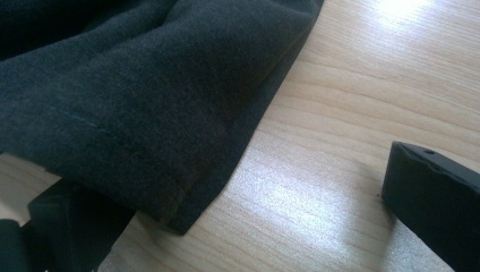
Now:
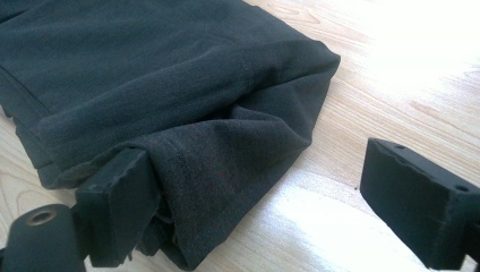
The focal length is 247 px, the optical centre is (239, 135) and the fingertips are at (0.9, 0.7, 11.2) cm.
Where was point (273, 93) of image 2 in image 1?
out of view
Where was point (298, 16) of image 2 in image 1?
out of view
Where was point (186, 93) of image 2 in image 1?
out of view
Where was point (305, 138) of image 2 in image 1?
[305, 12]
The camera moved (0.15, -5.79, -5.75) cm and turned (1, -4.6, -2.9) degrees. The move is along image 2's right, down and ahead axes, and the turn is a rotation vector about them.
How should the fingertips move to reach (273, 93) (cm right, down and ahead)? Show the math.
Match in image 1: out of view, so can't triangulate
Depth ~ 17.6 cm
Right of the camera = (x - centre x) * depth / focal length = (273 - 239) * 17.6 / 247 = 2.4 cm
Down from the camera = (y - centre y) * depth / focal length = (93 - 135) * 17.6 / 247 = -3.0 cm
From the fingertips = (right, down, depth) - fingertips = (2.4, -3.0, 17.6) - (0.9, 0.7, 11.2) = (1.5, -3.7, 6.4) cm
Between the fingers? no
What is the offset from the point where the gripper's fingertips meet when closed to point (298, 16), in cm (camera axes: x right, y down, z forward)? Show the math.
Match in image 1: out of view, so can't triangulate
Depth ~ 26.0 cm
Right of the camera = (x - centre x) * depth / focal length = (298 - 239) * 26.0 / 247 = 6.2 cm
Down from the camera = (y - centre y) * depth / focal length = (16 - 135) * 26.0 / 247 = -12.5 cm
From the fingertips = (right, down, depth) - fingertips = (6.2, -12.5, 26.0) - (0.9, 0.7, 11.2) = (5.3, -13.2, 14.8) cm
Between the fingers? no
